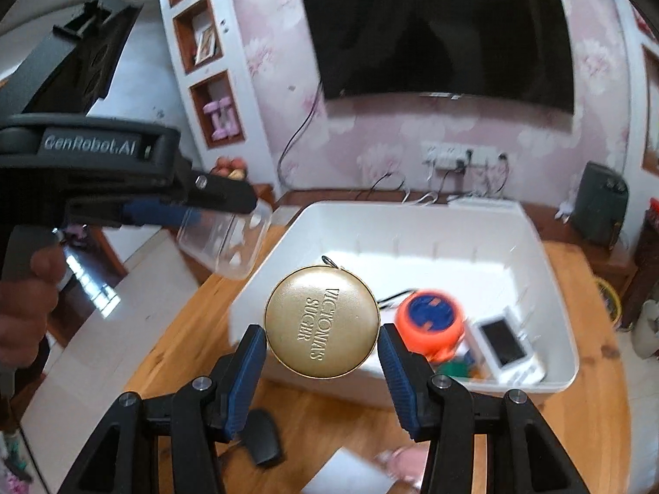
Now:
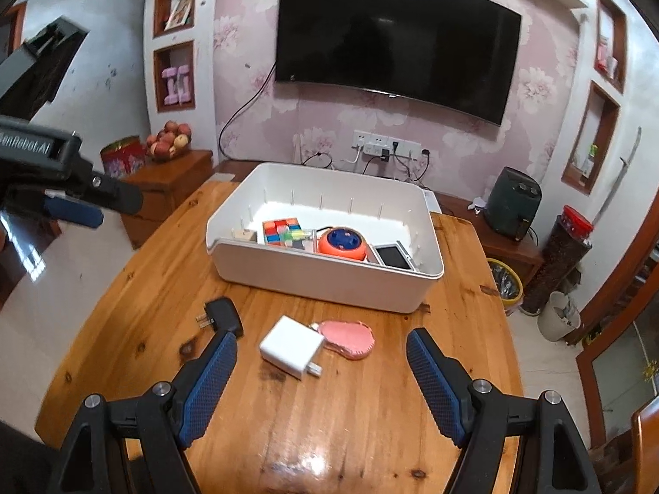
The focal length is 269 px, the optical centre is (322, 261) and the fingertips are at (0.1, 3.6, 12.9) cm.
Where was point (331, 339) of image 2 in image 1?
[407, 478]
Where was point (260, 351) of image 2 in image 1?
out of view
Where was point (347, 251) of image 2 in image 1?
[436, 335]
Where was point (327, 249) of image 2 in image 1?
[409, 334]
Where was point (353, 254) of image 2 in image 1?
[445, 338]
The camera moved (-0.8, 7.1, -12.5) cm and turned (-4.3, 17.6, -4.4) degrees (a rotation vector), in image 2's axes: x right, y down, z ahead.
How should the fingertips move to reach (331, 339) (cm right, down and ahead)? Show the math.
In image 1: (407, 478)
Lens distortion: too large to triangulate
Depth ~ 30.3 cm
Right of the camera ~ 1.0 cm
Down from the camera ~ 9.1 cm
Offset = (right, down, depth) - fingertips = (1.0, 9.1, 30.3) - (0.1, 3.6, 12.9) = (0.9, 5.5, 17.4) cm
Between the fingers? no
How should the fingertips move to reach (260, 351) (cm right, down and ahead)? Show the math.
In image 1: out of view, so can't triangulate
Depth ~ 27.7 cm
Right of the camera ~ -6.8 cm
Down from the camera ~ 9.9 cm
Offset = (right, down, depth) - fingertips = (-6.8, 9.9, 27.7) - (0.1, 3.6, 12.9) = (-6.9, 6.3, 14.8) cm
Between the fingers? no
